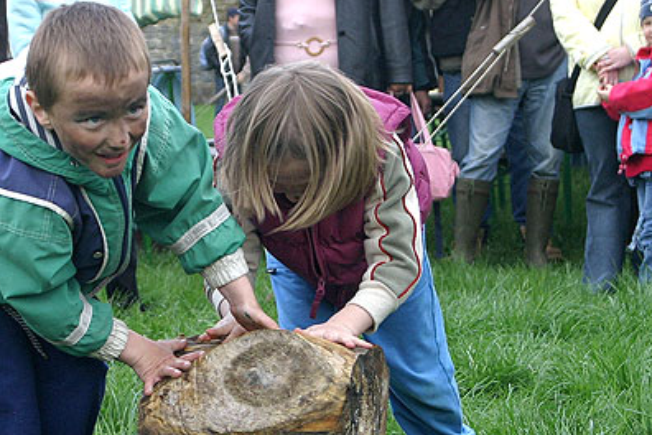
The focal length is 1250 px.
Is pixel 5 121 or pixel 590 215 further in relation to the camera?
pixel 590 215

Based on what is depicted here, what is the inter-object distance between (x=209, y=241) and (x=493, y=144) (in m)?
4.19

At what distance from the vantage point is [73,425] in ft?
10.1

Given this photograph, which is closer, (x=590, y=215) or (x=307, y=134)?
(x=307, y=134)

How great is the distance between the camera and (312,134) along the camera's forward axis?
281 cm

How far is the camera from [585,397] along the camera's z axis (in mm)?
4210

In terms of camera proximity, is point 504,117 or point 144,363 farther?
point 504,117

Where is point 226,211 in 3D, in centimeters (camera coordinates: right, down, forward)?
(-23, -1, 292)

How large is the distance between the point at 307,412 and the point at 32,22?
3538mm

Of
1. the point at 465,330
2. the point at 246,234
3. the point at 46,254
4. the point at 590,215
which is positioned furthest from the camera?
the point at 590,215

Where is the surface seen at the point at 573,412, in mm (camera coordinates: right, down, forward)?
(784, 620, 4005)

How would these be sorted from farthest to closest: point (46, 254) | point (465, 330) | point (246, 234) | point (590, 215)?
point (590, 215) → point (465, 330) → point (246, 234) → point (46, 254)

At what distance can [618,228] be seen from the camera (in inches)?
247

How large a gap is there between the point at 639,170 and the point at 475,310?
1305 millimetres

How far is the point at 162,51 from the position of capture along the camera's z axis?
1739cm

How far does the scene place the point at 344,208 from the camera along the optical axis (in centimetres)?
304

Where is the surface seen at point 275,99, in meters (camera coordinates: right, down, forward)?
(-0.11, -0.27, 2.84)

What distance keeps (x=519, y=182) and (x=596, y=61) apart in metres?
1.43

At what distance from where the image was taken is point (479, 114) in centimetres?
686

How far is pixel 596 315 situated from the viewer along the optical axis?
5.20m

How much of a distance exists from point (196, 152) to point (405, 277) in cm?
59

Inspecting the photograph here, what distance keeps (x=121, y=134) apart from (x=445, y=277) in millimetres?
3811

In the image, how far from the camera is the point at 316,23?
637 centimetres
